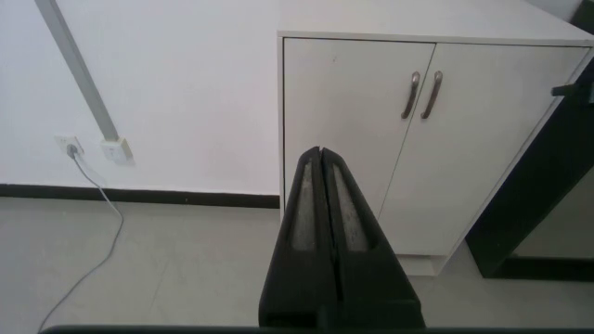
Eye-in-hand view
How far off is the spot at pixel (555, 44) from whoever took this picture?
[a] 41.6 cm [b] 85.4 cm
a
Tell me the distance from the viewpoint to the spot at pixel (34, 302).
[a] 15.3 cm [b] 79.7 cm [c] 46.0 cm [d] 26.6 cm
b
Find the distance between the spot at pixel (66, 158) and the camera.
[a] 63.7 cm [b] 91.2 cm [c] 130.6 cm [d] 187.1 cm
b
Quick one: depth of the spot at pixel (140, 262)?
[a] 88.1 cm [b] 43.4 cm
a
